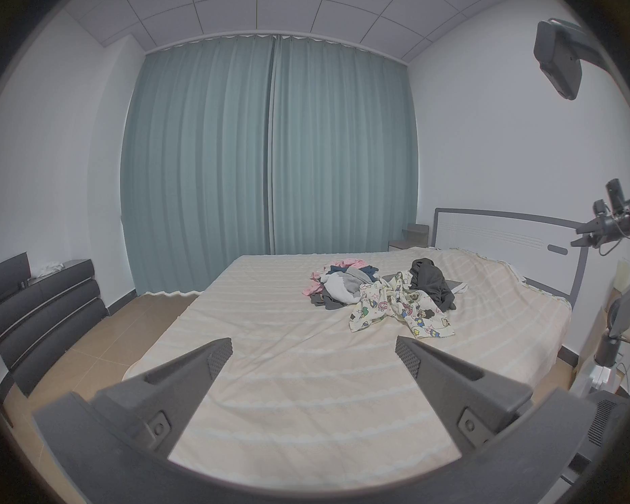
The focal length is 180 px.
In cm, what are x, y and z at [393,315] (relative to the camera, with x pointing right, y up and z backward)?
(28.9, -23.3, -59.2)

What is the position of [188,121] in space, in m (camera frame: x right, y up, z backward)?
(-1.206, 1.257, -1.188)

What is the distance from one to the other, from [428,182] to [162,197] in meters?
2.802

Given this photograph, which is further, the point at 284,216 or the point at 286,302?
the point at 284,216

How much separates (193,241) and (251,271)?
0.893 meters

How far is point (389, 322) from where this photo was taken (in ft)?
1.803

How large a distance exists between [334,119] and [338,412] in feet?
6.829

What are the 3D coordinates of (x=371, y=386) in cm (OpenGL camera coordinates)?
(12.6, -29.7, -31.7)

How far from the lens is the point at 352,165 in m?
1.664

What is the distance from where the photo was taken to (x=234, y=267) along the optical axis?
3.837 ft

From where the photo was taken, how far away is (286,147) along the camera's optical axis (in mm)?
1476

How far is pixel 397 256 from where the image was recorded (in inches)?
55.91

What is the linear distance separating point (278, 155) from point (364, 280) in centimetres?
137.0

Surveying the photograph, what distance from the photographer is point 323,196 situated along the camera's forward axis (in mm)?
1670

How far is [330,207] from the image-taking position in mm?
1704

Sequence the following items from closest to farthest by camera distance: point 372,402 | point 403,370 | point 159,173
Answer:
1. point 372,402
2. point 403,370
3. point 159,173

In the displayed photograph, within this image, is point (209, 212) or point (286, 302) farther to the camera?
point (209, 212)

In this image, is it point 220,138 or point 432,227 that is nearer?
point 220,138

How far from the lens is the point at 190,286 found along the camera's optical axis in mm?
1594

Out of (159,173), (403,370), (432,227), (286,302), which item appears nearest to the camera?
(403,370)

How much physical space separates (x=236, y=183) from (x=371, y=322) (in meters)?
1.547

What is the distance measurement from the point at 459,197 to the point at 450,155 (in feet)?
1.463

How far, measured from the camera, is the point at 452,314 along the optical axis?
55.0cm
